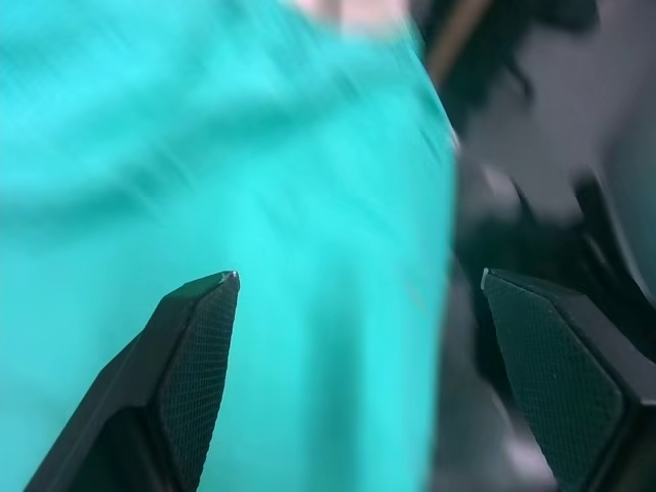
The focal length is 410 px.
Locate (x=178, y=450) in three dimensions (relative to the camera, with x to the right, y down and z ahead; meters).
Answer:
(-0.025, 0.034, 0.066)

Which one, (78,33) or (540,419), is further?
(78,33)

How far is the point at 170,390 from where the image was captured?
6.3cm

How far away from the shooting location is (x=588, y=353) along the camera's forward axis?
65 mm

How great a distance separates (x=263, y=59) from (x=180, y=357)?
0.17 metres

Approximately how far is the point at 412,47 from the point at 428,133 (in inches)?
2.71

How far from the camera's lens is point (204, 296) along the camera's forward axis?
0.08 meters

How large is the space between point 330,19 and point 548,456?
235mm

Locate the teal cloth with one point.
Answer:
[308, 154]

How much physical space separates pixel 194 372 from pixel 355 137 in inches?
5.99

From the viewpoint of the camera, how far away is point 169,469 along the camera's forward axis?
0.07 m

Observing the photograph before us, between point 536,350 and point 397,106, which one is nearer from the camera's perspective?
point 536,350

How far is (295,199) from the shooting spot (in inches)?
7.21

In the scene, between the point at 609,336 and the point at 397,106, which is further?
the point at 397,106

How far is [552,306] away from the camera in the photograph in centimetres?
7.6

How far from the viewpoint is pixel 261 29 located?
0.678ft

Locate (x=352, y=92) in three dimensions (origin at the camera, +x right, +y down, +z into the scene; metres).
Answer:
(0.012, -0.079, 0.206)

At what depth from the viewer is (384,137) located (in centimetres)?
20.3
